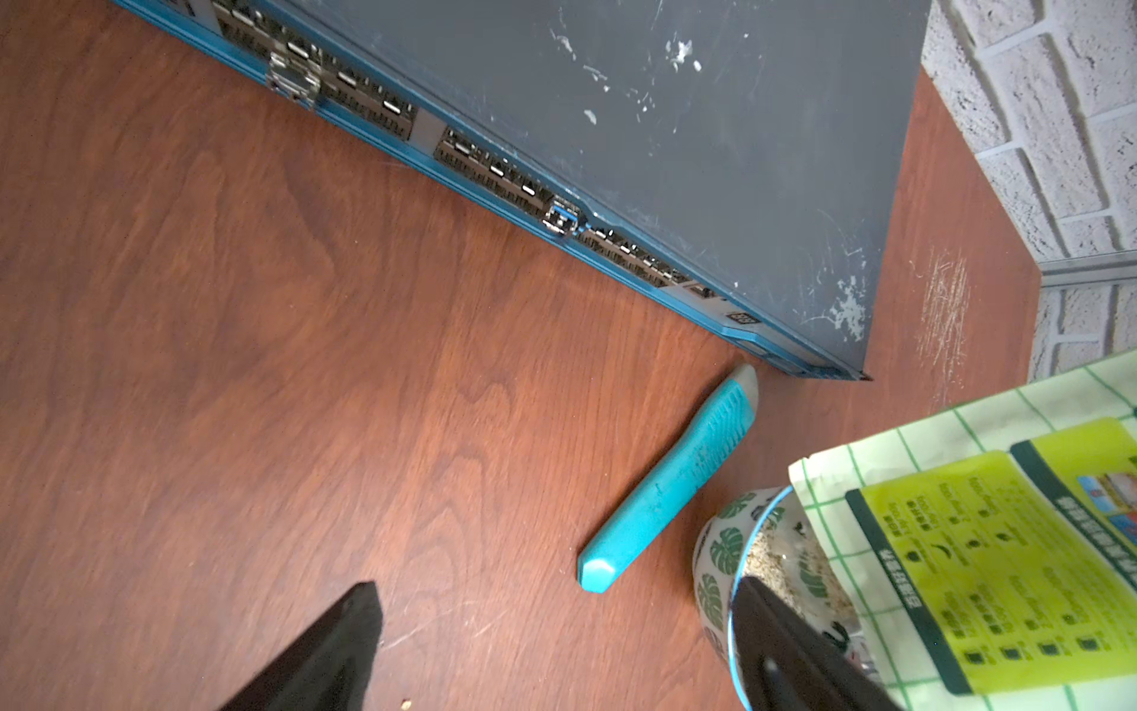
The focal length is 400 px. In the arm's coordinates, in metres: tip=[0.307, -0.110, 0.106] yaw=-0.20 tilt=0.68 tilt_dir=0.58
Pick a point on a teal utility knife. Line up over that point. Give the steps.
Teal utility knife: pixel (724, 418)
Spot straight below the gripper: (456, 487)
Offset right in the picture ≈ 0.152 m
Offset up in the picture ≈ 0.020 m
Picture right, in the arm's axes = (cos(yaw), sin(yaw)) = (cos(-0.20), sin(-0.20)) = (0.980, -0.199)
Picture up, in the arm's axes = (-sin(yaw), cos(yaw)) = (0.199, 0.980)
Move = offset right * picture right + offset up * picture up = 0.152 * (0.980, -0.199) + 0.020 * (0.199, 0.980) = (0.153, -0.011) m
Target = tip + move = (0.307, -0.110) + (0.153, -0.011) = (0.460, -0.121) m
Distance to move = sqrt(0.153^2 + (-0.011)^2) = 0.153 m
Lined up to begin with (within 0.02 m)? 0.153 >= 0.02, so no
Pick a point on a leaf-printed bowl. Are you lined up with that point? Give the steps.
Leaf-printed bowl: pixel (728, 534)
Spot straight below the gripper: (456, 487)
Offset right in the picture ≈ 0.134 m
Offset up in the picture ≈ -0.034 m
Picture right, in the arm's axes = (cos(yaw), sin(yaw)) = (cos(-0.20), sin(-0.20)) = (0.980, -0.199)
Picture up, in the arm's axes = (-sin(yaw), cos(yaw)) = (0.199, 0.980)
Move = offset right * picture right + offset up * picture up = 0.134 * (0.980, -0.199) + (-0.034) * (0.199, 0.980) = (0.125, -0.060) m
Target = tip + move = (0.307, -0.110) + (0.125, -0.060) = (0.432, -0.170) m
Distance to move = sqrt(0.125^2 + (-0.060)^2) = 0.139 m
Lined up (within 0.02 m)? 0.139 >= 0.02, so no
